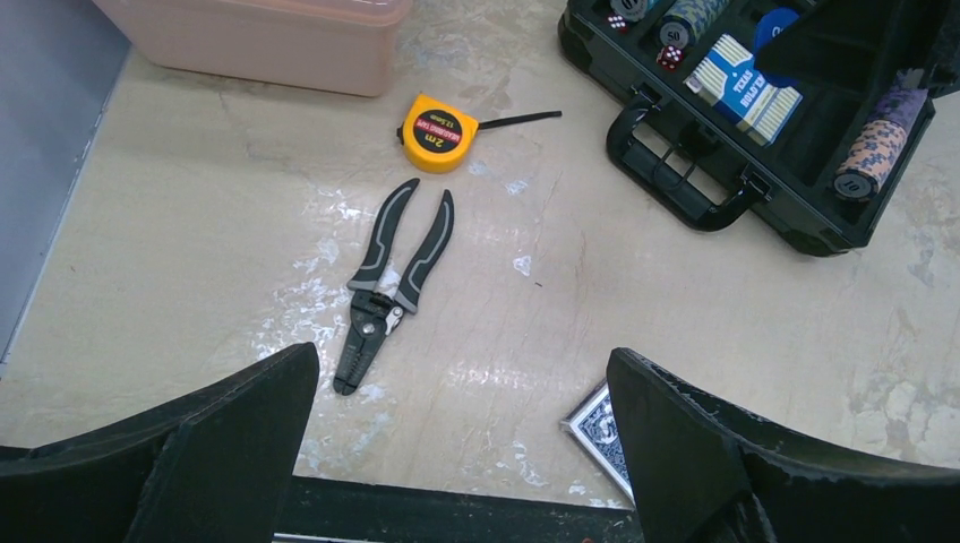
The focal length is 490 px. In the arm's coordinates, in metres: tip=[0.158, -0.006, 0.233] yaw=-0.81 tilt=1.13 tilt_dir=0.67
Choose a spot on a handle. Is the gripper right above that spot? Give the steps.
Handle: at (442, 231)
Going straight down, the gripper lands at: (416, 390)
Error right in the image ≈ 0.013 m
Error up in the image ≈ 0.123 m
Image right, in the arm's axes = (cos(yaw), sin(yaw)) = (cos(-0.81), sin(-0.81)) = (0.689, -0.724)
Image up, in the arm's axes = (-sin(yaw), cos(yaw)) = (0.724, 0.689)
Move = error right · image right + error up · image up = 0.013 · (0.689, -0.724) + 0.123 · (0.724, 0.689) = (0.098, 0.075) m
Goal = tip + move = (0.158, -0.006) + (0.098, 0.075) = (0.256, 0.069) m
Length of the move = √(0.098² + 0.075²) = 0.123 m
Lined up (within 0.02 m)? 0.123 ≥ 0.02, so no
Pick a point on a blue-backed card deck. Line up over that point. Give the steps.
Blue-backed card deck: at (588, 423)
Going straight down, the gripper lands at: (416, 390)
Error right in the image ≈ 0.128 m
Error up in the image ≈ -0.022 m
Image right, in the arm's axes = (cos(yaw), sin(yaw)) = (cos(-0.81), sin(-0.81)) = (0.689, -0.724)
Image up, in the arm's axes = (-sin(yaw), cos(yaw)) = (0.724, 0.689)
Move = error right · image right + error up · image up = 0.128 · (0.689, -0.724) + (-0.022) · (0.724, 0.689) = (0.072, -0.108) m
Goal = tip + move = (0.158, -0.006) + (0.072, -0.108) = (0.230, -0.114) m
Length of the move = √(0.072² + (-0.108)²) = 0.130 m
Already lined up (within 0.02 m)? 0.130 ≥ 0.02, so no
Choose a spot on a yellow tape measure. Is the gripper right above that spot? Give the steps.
Yellow tape measure: at (438, 130)
Going straight down, the gripper lands at: (416, 390)
Error right in the image ≈ 0.007 m
Error up in the image ≈ 0.206 m
Image right, in the arm's axes = (cos(yaw), sin(yaw)) = (cos(-0.81), sin(-0.81)) = (0.689, -0.724)
Image up, in the arm's axes = (-sin(yaw), cos(yaw)) = (0.724, 0.689)
Move = error right · image right + error up · image up = 0.007 · (0.689, -0.724) + 0.206 · (0.724, 0.689) = (0.154, 0.137) m
Goal = tip + move = (0.158, -0.006) + (0.154, 0.137) = (0.312, 0.131) m
Length of the move = √(0.154² + 0.137²) = 0.206 m
Lined up (within 0.02 m)? 0.206 ≥ 0.02, so no
